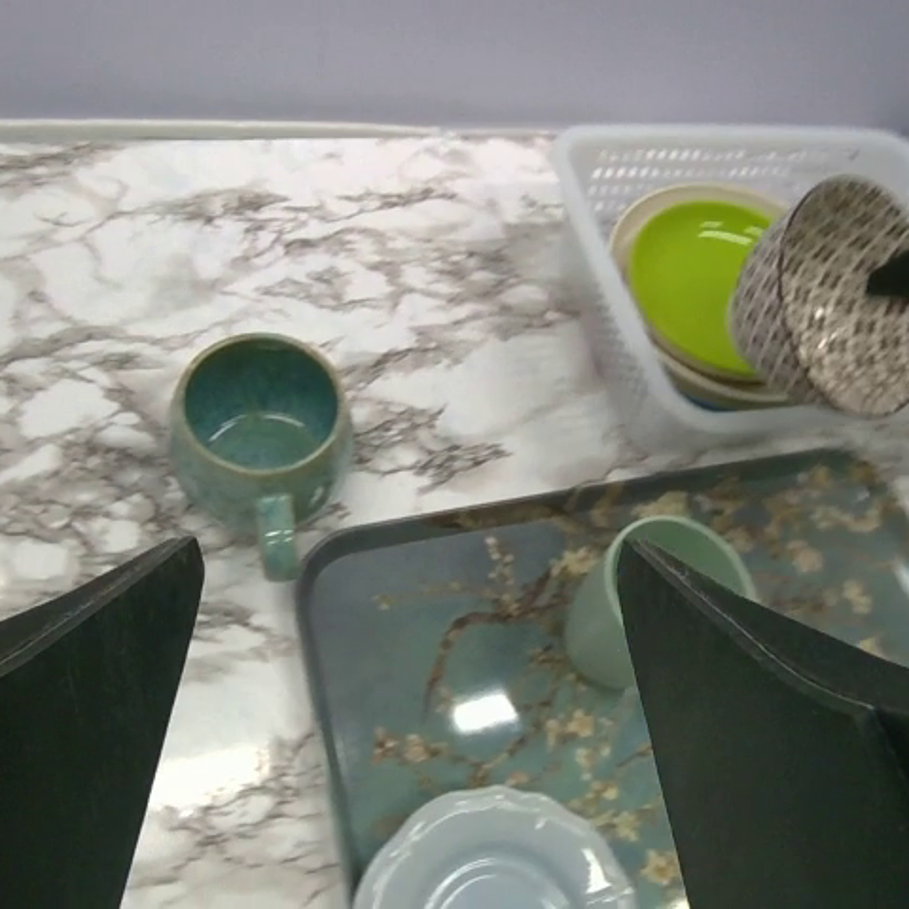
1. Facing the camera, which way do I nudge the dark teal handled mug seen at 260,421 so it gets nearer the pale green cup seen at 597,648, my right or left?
left
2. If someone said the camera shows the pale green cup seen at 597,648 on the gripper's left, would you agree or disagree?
disagree
